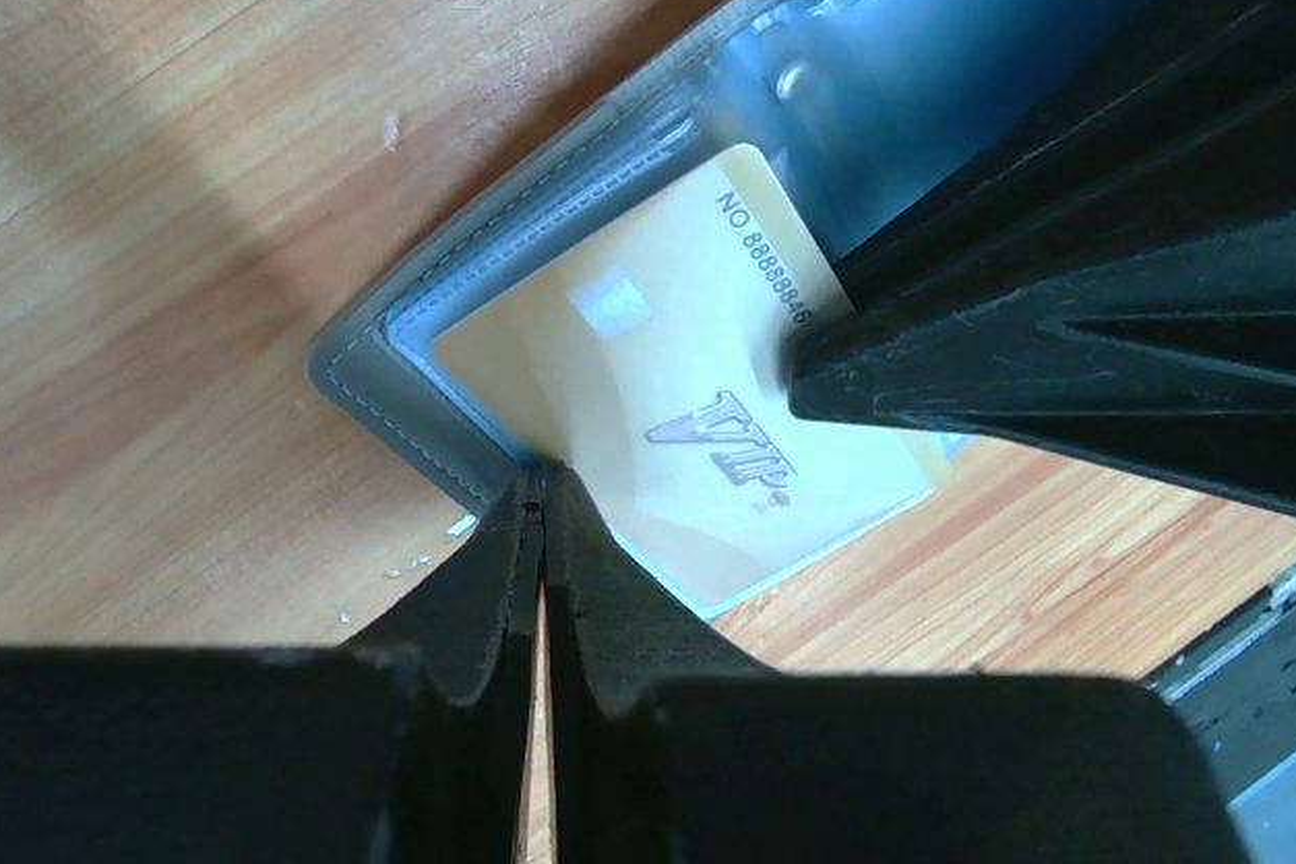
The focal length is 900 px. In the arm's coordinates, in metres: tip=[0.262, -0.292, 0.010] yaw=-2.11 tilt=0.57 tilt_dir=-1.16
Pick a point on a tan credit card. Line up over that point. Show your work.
Tan credit card: pixel (614, 358)
Where the gripper would land: (532, 469)
Offset right in the image ≈ 0.008 m
Offset up in the image ≈ 0.025 m
Image right, in the arm's axes = (cos(yaw), sin(yaw)) = (cos(-2.11), sin(-2.11)) = (-0.513, -0.858)
Image up, in the arm's axes = (-sin(yaw), cos(yaw)) = (0.858, -0.513)
Move = offset right × image right + offset up × image up = 0.008 × (-0.513, -0.858) + 0.025 × (0.858, -0.513) = (0.017, -0.020) m
New position = tip + move = (0.262, -0.292) + (0.017, -0.020) = (0.279, -0.312) m
Length of the move = √(0.017² + (-0.020)²) = 0.026 m
Already lined up (within 0.02 m)? 0.026 ≥ 0.02, so no
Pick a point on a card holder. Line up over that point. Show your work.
Card holder: pixel (877, 58)
Where the gripper would land: (532, 469)
Offset right in the image ≈ 0.050 m
Offset up in the image ≈ 0.067 m
Image right, in the arm's axes = (cos(yaw), sin(yaw)) = (cos(-2.11), sin(-2.11)) = (-0.513, -0.858)
Image up, in the arm's axes = (-sin(yaw), cos(yaw)) = (0.858, -0.513)
Move = offset right × image right + offset up × image up = 0.050 × (-0.513, -0.858) + 0.067 × (0.858, -0.513) = (0.032, -0.077) m
New position = tip + move = (0.262, -0.292) + (0.032, -0.077) = (0.294, -0.369) m
Length of the move = √(0.032² + (-0.077)²) = 0.083 m
Already lined up (within 0.02 m)? 0.083 ≥ 0.02, so no
